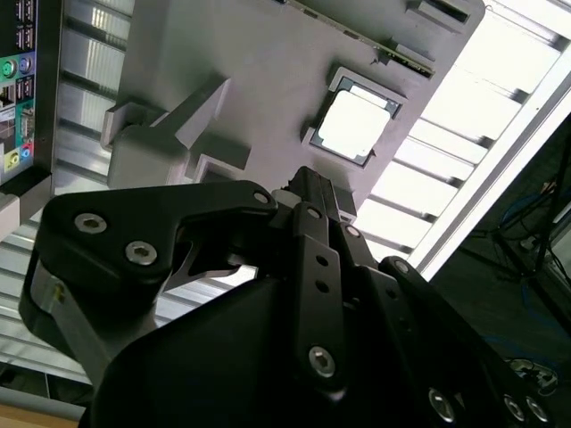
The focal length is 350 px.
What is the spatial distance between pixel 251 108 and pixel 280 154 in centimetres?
4.4

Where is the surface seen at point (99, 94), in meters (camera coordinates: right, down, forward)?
(-0.146, -0.093, 0.277)

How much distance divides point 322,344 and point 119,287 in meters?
0.041

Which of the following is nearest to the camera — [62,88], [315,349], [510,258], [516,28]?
[315,349]

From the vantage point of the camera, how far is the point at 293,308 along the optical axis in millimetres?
74

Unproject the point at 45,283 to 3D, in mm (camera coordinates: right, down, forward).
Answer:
(-51, 15, 75)

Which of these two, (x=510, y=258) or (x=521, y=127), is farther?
(x=510, y=258)

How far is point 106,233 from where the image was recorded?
0.245 feet

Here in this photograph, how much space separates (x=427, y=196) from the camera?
31.3 centimetres

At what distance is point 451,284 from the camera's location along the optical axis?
4.646 ft

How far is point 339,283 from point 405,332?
19mm

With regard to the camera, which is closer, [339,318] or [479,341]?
[339,318]

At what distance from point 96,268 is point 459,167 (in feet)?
0.977

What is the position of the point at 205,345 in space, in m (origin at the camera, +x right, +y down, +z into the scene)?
(-0.014, 0.025, 0.064)

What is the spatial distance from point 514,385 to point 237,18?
249 millimetres

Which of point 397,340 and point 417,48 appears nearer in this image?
point 397,340

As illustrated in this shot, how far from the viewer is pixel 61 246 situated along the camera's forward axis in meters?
0.069

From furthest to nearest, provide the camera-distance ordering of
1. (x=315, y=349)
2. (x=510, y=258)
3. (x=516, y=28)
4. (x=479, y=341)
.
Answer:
(x=510, y=258) → (x=516, y=28) → (x=479, y=341) → (x=315, y=349)

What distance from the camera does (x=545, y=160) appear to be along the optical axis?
113.3 centimetres

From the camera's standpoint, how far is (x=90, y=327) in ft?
0.218

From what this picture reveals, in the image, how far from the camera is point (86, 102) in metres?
0.280

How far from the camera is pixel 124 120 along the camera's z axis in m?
0.263

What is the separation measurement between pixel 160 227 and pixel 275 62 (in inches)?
8.06
